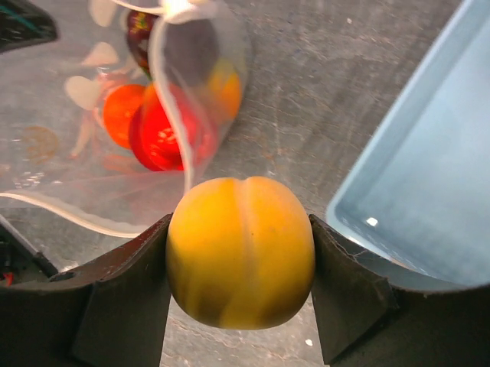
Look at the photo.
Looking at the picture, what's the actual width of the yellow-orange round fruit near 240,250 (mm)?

Just about 56 mm.

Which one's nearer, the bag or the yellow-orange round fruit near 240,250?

The closer one is the yellow-orange round fruit.

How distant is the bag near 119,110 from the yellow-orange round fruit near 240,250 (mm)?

Straight line: 297 mm.

